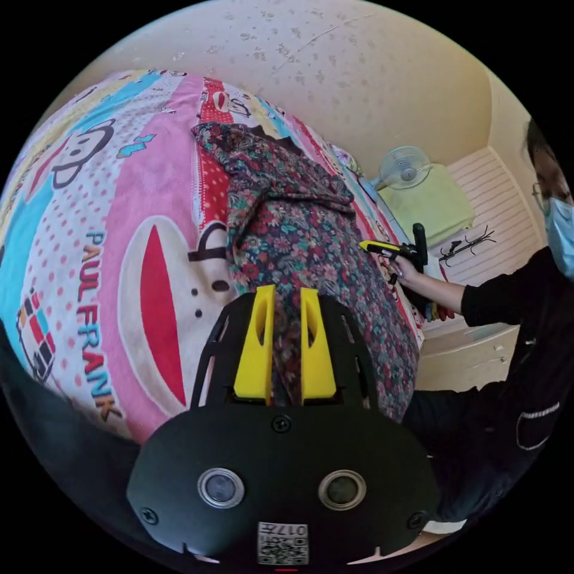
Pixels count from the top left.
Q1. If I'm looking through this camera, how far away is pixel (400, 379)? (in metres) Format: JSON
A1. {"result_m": 0.325}

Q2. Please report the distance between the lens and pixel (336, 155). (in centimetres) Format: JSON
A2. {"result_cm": 90.9}

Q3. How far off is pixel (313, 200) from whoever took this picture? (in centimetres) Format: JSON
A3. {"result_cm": 31.5}

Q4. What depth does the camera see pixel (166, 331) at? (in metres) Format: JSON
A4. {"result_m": 0.115}

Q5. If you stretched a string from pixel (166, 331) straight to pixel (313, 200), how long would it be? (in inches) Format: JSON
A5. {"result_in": 13.2}

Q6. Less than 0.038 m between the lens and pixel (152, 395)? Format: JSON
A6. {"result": false}

